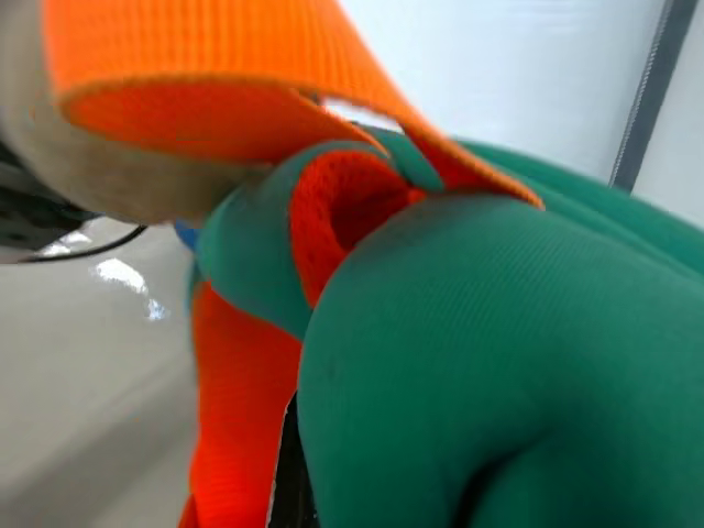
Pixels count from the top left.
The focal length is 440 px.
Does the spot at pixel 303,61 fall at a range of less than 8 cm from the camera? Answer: yes
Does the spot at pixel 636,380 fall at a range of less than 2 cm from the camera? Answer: no
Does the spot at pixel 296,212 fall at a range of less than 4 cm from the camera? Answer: no
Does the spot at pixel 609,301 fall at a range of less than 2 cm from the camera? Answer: no
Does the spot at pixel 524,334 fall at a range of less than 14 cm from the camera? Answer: yes
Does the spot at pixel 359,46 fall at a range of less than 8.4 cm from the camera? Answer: yes
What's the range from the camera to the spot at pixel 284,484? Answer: 6.6 cm
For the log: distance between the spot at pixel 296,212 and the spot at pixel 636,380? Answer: 5.4 cm
